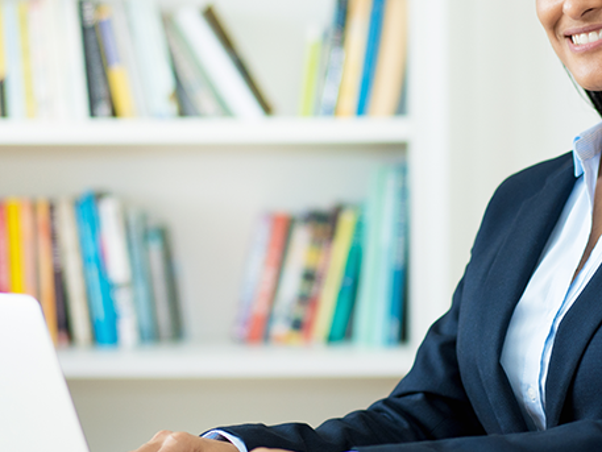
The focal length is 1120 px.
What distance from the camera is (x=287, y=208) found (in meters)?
2.55

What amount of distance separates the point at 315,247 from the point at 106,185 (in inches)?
20.6

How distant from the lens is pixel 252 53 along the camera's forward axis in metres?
2.53

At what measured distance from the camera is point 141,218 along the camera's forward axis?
246 cm

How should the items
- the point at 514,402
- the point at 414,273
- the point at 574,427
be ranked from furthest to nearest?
the point at 414,273
the point at 514,402
the point at 574,427

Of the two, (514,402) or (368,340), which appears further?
(368,340)

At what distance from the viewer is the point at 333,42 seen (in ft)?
7.70

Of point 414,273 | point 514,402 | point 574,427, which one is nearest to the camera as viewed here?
point 574,427

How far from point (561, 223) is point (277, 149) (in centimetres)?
115

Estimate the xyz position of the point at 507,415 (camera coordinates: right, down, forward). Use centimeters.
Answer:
(25, 23, 135)

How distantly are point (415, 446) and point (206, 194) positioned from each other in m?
1.62

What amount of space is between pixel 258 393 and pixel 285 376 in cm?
34

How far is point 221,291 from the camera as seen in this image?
100 inches

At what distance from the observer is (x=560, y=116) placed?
2415 mm

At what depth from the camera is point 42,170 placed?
2.60m

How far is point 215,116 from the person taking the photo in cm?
239

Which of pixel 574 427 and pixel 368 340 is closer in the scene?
pixel 574 427

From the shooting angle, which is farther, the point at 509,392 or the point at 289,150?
the point at 289,150

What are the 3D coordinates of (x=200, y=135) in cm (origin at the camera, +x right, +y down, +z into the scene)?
(-20, -18, 229)

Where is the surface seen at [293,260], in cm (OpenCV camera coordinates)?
(-2, 7, 241)

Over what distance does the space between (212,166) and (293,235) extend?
0.92 feet

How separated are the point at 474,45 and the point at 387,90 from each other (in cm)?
26

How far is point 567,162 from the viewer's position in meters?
1.55
